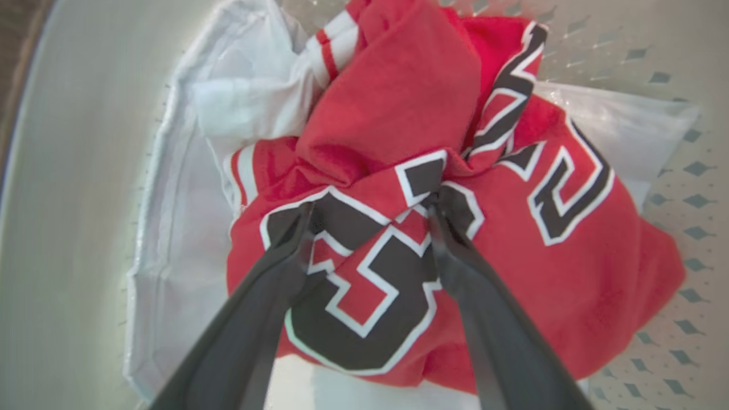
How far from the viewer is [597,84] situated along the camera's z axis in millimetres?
121

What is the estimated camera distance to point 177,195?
131 millimetres

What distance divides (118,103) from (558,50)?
318mm

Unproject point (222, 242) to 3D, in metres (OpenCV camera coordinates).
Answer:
(-0.079, 0.014, 0.150)

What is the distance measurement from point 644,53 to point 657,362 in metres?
0.13

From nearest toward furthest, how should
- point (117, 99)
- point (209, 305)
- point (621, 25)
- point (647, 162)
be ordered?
point (621, 25) < point (647, 162) < point (209, 305) < point (117, 99)

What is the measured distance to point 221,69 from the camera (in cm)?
11.7

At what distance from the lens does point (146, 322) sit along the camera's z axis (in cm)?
12.6

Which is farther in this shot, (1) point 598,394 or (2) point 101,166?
(2) point 101,166

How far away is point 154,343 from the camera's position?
129mm

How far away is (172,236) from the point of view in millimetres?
132

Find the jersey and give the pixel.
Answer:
(399,113)

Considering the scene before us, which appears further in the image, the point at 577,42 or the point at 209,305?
the point at 209,305

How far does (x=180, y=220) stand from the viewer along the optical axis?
134 millimetres

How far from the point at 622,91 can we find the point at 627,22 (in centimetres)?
3.2

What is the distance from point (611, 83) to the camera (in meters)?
0.12

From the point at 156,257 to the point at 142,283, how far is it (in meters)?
0.01

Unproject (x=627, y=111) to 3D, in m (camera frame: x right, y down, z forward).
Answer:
(0.119, -0.048, 0.120)
